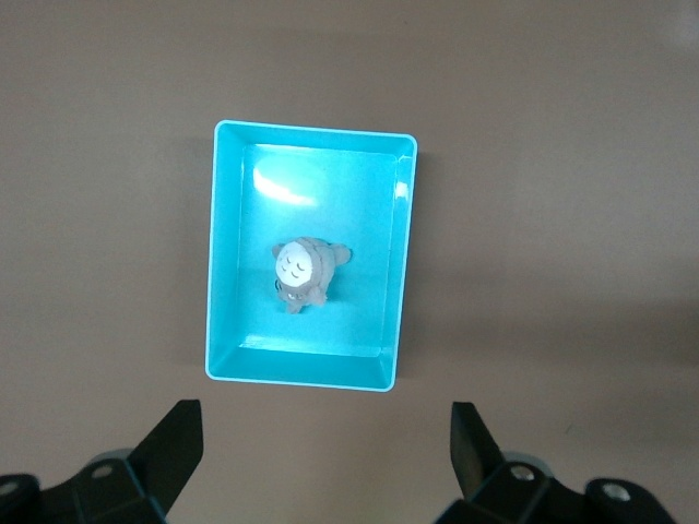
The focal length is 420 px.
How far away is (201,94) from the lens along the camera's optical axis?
592 mm

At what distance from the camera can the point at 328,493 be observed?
67.1 centimetres

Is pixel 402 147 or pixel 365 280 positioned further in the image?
pixel 365 280

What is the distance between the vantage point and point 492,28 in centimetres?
58.6

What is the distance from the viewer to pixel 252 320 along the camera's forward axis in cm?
63.2

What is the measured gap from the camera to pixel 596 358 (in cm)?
64.9

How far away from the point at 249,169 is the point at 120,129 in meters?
0.191

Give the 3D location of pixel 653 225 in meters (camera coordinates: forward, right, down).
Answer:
(0.623, 0.447, -0.061)

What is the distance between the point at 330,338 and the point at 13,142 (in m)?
0.532

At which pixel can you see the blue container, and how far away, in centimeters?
(315, 133), 52.0 centimeters

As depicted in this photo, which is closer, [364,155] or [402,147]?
[402,147]

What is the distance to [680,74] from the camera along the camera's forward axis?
597 millimetres

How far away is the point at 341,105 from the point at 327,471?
1.824 ft

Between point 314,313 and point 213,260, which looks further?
point 314,313

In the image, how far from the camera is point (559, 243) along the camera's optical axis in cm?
62.5

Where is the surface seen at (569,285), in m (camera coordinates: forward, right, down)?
(0.633, 0.326, 0.028)

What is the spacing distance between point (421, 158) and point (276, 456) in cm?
50.6

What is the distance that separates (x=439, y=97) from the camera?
0.597m
